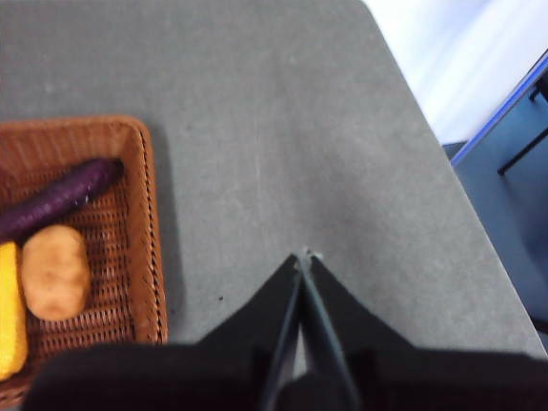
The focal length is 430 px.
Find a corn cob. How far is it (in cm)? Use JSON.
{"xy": [7, 307], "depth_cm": 39.1}
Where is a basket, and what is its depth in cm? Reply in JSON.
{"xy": [137, 230], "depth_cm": 47.1}
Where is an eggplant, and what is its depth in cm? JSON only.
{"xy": [56, 199], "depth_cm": 44.8}
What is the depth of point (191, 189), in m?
0.551
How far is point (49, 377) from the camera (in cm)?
5.3
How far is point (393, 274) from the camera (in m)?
0.557
